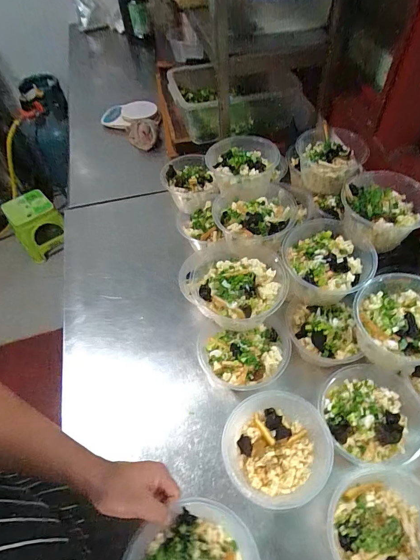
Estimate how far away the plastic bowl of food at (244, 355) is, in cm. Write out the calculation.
Endpoints: (197, 355), (291, 355)
True size ≈ 18.2 cm
Apparent size = 291 - 197 = 94 px
Focal length ≈ 320 px
Distance from the camera = focal length · true size / apparent size = 320 · 18.2 / 94 = 62.0 cm
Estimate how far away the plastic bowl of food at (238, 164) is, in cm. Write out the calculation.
Endpoints: (205, 163), (280, 163)
True size ≈ 17.8 cm
Apparent size = 280 - 205 = 75 px
Distance from the camera = focal length · true size / apparent size = 320 · 17.8 / 75 = 75.9 cm
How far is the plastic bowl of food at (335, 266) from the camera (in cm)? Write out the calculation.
Endpoints: (282, 260), (378, 260)
True size ≈ 18.1 cm
Apparent size = 378 - 282 = 96 px
Distance from the camera = focal length · true size / apparent size = 320 · 18.1 / 96 = 60.3 cm
